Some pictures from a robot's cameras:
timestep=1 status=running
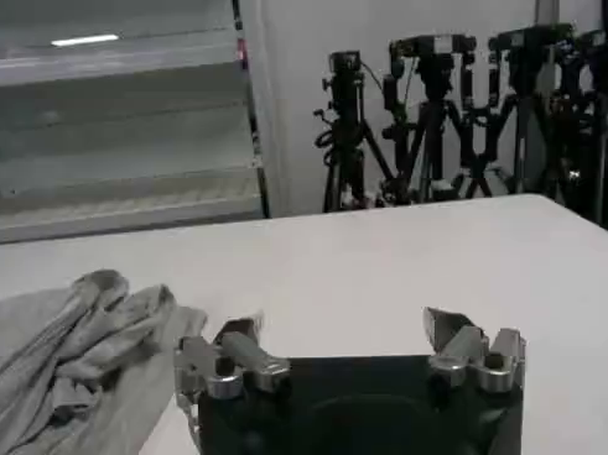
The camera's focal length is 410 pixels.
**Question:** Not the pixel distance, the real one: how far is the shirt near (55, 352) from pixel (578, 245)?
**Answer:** 0.56 m

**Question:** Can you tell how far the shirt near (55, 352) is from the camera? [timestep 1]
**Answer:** 0.36 m

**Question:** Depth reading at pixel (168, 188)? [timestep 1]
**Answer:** 1.29 m

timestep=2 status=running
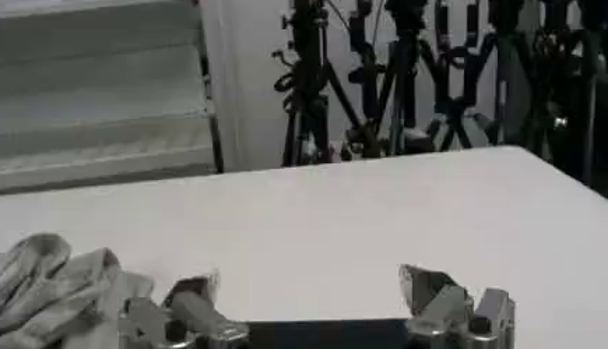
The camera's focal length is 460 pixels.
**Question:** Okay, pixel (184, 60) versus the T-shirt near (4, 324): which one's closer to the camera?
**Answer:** the T-shirt near (4, 324)

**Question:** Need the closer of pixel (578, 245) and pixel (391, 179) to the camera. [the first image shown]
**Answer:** pixel (578, 245)

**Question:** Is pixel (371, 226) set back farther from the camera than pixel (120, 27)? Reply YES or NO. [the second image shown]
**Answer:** NO

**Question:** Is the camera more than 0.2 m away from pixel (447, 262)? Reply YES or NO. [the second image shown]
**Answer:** YES

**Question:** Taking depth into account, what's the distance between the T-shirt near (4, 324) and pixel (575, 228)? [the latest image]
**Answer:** 0.52 m

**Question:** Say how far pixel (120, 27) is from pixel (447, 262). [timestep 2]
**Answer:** 1.23 m

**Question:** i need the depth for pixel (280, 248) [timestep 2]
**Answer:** 0.47 m

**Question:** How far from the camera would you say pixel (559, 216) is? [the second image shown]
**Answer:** 0.49 m

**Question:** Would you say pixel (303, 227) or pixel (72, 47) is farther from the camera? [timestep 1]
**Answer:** pixel (72, 47)

